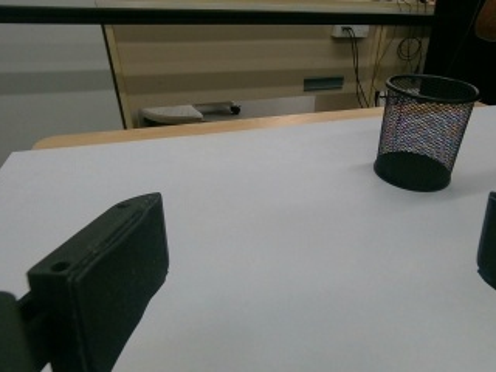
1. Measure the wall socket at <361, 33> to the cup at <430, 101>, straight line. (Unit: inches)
55.0
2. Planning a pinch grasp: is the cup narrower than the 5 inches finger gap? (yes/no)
yes
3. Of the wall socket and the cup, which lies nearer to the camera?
cup
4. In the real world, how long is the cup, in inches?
4.9
